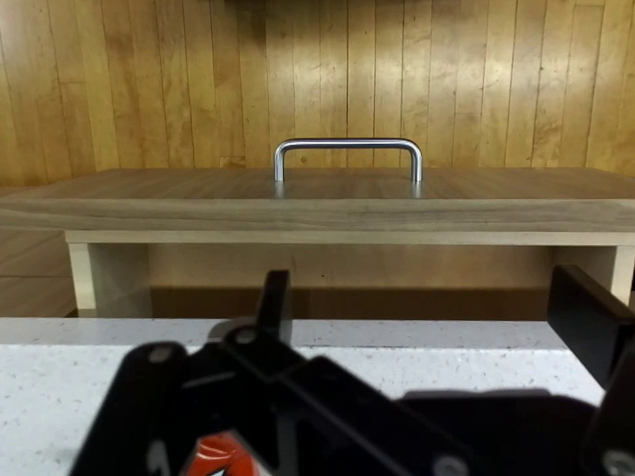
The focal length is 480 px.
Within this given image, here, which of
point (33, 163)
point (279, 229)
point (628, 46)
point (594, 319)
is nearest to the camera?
point (594, 319)

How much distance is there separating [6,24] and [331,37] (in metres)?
0.702

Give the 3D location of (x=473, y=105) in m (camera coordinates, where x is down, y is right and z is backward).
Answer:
(-0.286, 0.336, -1.030)

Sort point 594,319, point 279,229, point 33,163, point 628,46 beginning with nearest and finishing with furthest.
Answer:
point 594,319 < point 279,229 < point 628,46 < point 33,163

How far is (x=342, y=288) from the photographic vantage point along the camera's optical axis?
1.351ft

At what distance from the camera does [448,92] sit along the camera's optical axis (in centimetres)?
102.8

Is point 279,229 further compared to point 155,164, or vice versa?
point 155,164

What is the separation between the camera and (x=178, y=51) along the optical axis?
104.5 cm

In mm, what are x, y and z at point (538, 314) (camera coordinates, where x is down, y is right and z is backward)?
(65, 188, -406)

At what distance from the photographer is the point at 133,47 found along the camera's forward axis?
3.442ft

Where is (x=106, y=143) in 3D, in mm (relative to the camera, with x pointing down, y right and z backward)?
(-215, -479, -1106)

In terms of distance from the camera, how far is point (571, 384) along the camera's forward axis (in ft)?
0.838

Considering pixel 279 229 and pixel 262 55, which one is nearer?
pixel 279 229

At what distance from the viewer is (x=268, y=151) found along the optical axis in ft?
3.556

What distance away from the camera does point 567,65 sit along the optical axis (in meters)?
0.997

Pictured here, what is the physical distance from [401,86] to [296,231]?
0.825m

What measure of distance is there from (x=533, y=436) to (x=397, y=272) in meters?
0.324

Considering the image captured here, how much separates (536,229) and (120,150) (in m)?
1.024

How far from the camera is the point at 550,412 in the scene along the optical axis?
3.51 inches

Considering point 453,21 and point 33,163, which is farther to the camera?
point 33,163

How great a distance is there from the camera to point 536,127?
3.388 ft

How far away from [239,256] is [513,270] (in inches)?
9.06

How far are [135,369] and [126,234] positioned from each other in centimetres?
22.6
